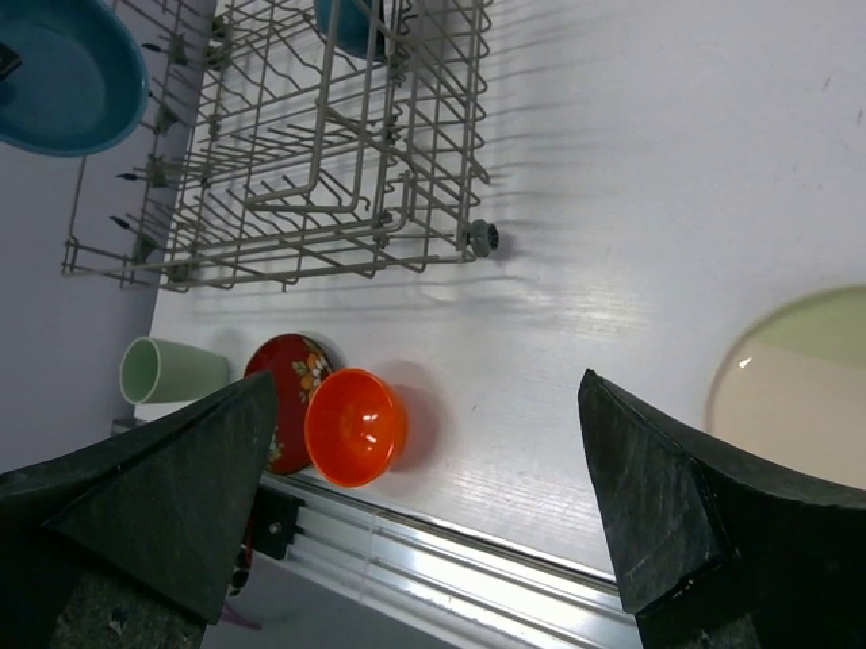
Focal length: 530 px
[request] How far in front of the end effector tip, along its axis, is the blue bowl at (73, 98) (meters)?
[reply] The blue bowl at (73, 98): 0.273 m.
[request] Where does the blue bowl at (73, 98) sit, left or right, with respect to the gripper?
[reply] The answer is left.
